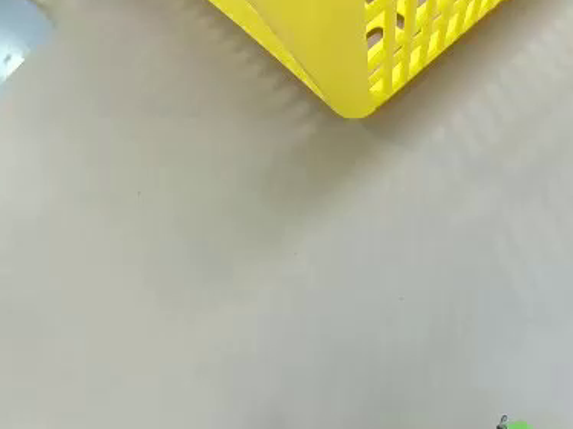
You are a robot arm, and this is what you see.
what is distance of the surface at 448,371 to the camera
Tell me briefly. Roughly 22.8 centimetres from the viewpoint.
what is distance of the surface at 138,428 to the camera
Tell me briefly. Roughly 25.4 centimetres from the viewpoint.
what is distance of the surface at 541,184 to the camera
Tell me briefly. Roughly 23.8 centimetres from the viewpoint.
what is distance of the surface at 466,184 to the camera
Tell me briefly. Roughly 24.6 centimetres from the viewpoint.
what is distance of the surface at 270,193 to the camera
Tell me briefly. Roughly 26.6 centimetres from the viewpoint.
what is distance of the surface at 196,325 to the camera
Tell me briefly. Roughly 25.9 centimetres from the viewpoint.
